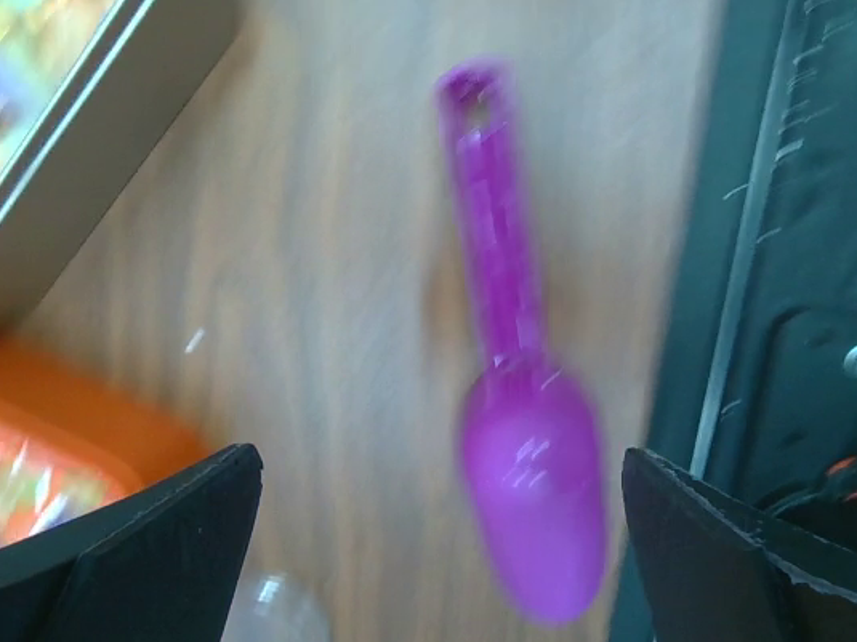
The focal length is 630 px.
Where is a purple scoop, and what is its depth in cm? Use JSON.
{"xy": [527, 447], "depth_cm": 22.7}
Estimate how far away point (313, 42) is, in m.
0.234
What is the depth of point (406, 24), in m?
0.230
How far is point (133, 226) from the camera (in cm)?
25.5
